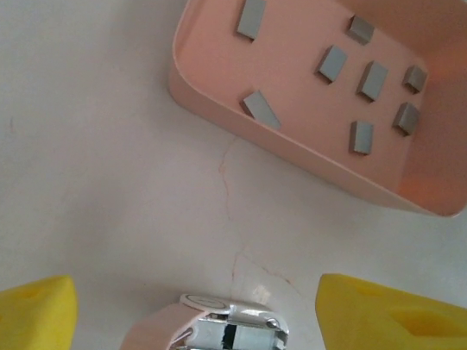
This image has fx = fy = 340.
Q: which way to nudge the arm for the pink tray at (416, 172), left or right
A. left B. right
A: B
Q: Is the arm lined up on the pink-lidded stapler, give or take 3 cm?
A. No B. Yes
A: A
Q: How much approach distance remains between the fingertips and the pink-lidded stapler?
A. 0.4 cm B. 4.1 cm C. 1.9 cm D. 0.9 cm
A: B
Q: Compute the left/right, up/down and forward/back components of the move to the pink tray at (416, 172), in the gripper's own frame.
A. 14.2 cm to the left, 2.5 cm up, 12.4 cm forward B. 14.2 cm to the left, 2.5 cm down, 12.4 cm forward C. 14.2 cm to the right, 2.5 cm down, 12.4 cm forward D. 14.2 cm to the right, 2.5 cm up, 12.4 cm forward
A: C
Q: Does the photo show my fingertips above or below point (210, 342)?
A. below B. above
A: B
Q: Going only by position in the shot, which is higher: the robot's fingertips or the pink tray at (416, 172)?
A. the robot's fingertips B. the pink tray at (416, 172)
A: B
